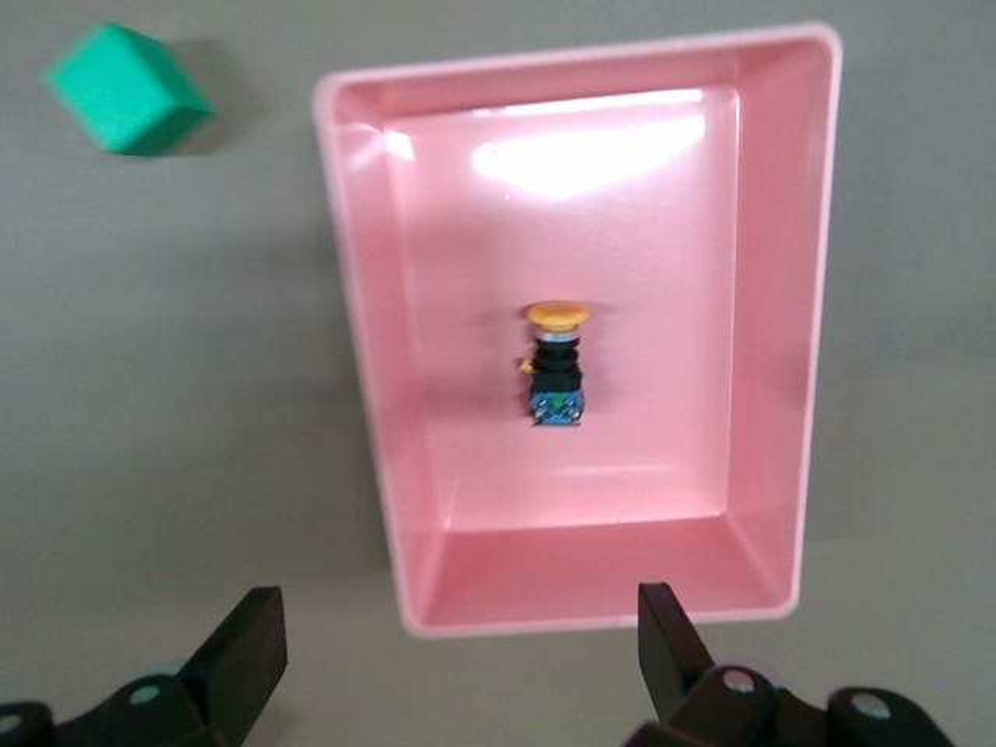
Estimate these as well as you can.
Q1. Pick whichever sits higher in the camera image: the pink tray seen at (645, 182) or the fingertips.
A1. In the camera image, the pink tray seen at (645, 182) appears higher than the fingertips.

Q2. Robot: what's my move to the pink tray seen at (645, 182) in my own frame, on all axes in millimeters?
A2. Travel 103 millimetres right, 155 millimetres up and 233 millimetres forward.

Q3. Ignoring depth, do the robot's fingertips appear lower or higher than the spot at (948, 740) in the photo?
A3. The robot's fingertips are higher in the photo.

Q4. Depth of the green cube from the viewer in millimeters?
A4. It's roughly 327 millimetres from the lens.

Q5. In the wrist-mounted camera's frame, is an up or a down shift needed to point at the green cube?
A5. Up, in the camera frame.

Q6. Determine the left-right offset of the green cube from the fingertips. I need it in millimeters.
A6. 196 millimetres left.

